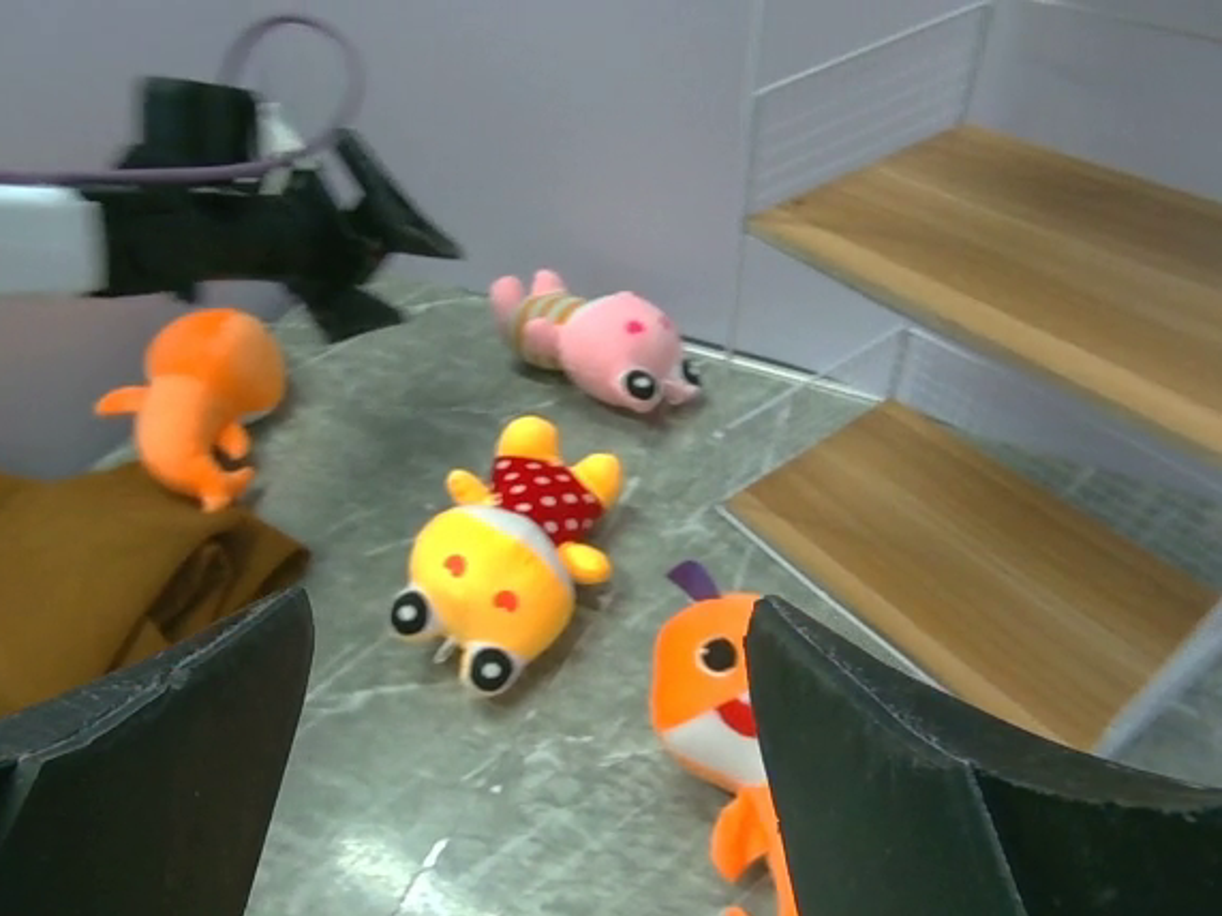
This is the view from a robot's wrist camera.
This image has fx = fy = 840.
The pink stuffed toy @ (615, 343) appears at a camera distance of 69.3 centimeters.
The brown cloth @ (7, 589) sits 59.6 centimeters from the camera.
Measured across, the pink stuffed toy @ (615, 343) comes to 8.3 centimeters.
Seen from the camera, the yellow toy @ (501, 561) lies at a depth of 54.1 centimeters.
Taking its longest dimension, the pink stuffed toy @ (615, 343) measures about 21.1 centimeters.
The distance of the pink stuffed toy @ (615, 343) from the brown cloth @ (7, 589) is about 49.2 centimeters.
